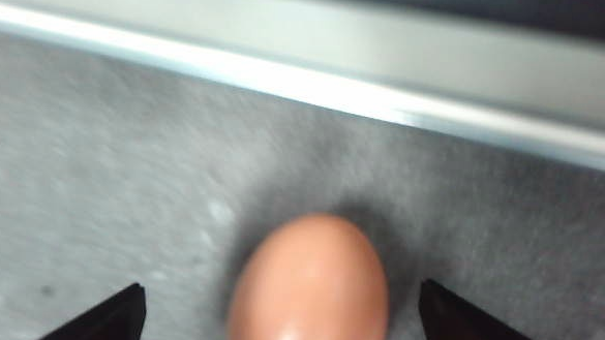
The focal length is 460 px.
How far would the fingers have to move in a straight line to touch the egg? Roughly is fine.
1 cm

